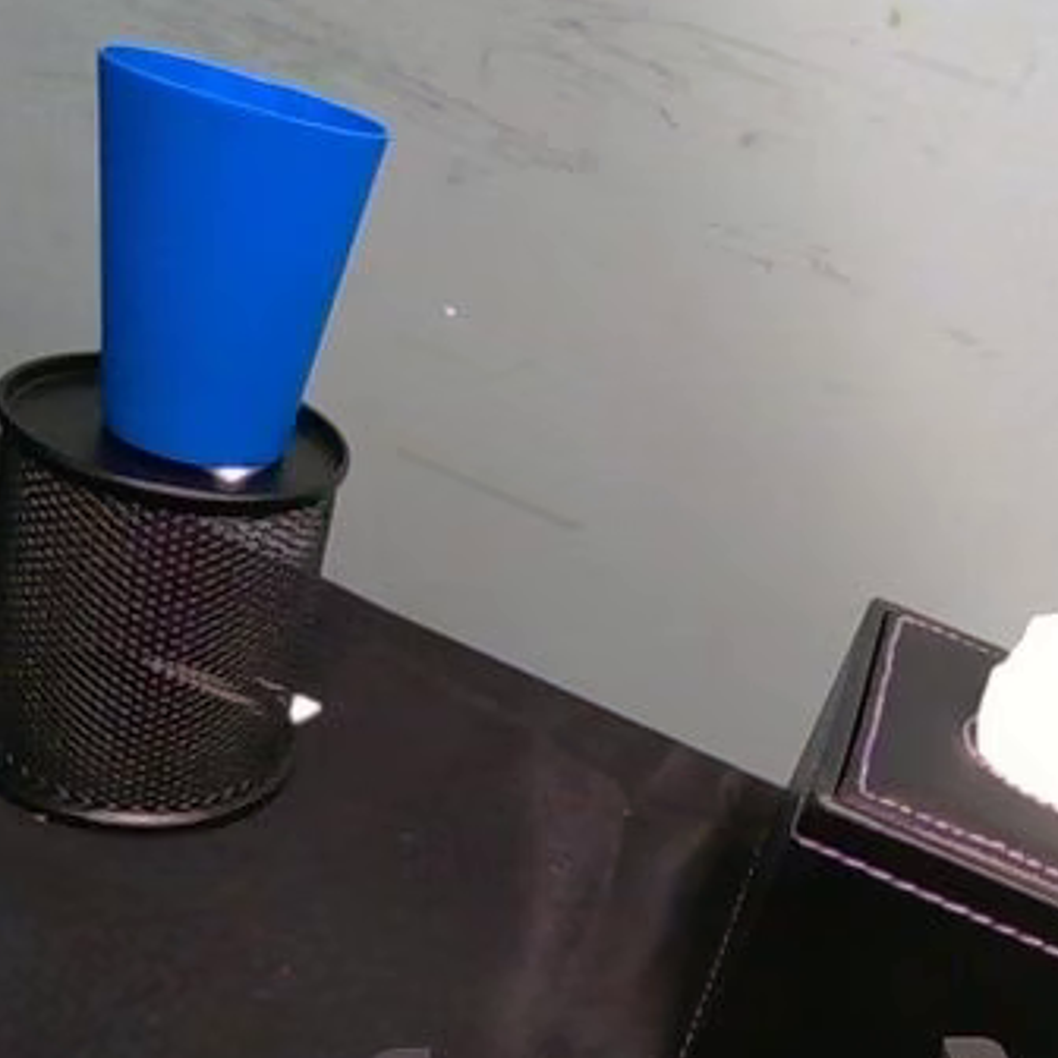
the blue cup width (real): 5.1 centimeters
the blue cup long side: 9.4 centimeters
